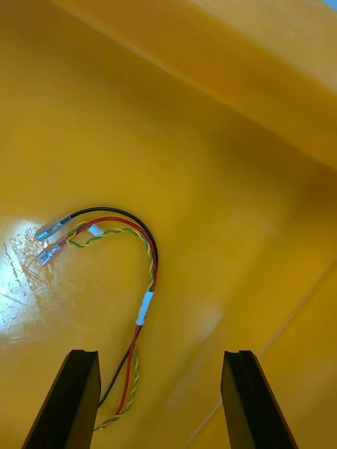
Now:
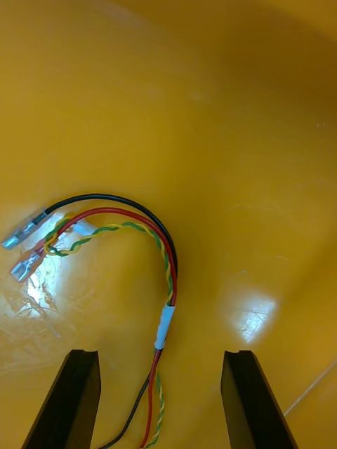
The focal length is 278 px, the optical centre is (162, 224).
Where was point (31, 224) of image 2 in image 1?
[59, 224]
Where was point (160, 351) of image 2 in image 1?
[140, 327]
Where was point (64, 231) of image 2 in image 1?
[81, 231]
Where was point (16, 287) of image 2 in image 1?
[37, 271]
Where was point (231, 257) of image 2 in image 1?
[195, 259]
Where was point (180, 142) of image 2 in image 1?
[166, 178]
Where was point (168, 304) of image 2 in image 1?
[149, 290]
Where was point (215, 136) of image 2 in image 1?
[189, 176]
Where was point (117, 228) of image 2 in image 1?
[120, 231]
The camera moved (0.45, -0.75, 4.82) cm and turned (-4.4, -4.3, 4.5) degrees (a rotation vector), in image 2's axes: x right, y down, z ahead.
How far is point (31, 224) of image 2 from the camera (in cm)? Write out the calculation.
Match in image 1: (59, 224)
Lens distortion: small
With the camera's turn undone = (59, 224) rotated by (4.4, 4.3, -4.5) degrees = (81, 210)
Disparity in x = 81 - 31 = 50 px
Pixels from centre = 81 - 162 = -81 px
Depth = (focal length × move right - pixels from centre × move ahead) / disparity = (278 × 0.45 - (-81) × 4.82) / 50 = (125.1 - (-390.42)) / 50 = 515.52 / 50 = 10.3 cm
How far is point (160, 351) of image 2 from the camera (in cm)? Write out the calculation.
Match in image 1: (140, 327)
Lens distortion: small
With the camera's turn undone = (140, 327) rotated by (4.4, 4.3, -4.5) degrees = (168, 304)
Disparity in y = 304 - 351 = -47 px
Pixels from centre = 304 - 224 = 80 px
Depth = (focal length × move down - pixels from centre × move ahead) / disparity = (278 × (-0.75) - 80 × 4.82) / (-47) = (-208.5 - 385.6) / (-47) = -594.1 / (-47) = 12.6 cm
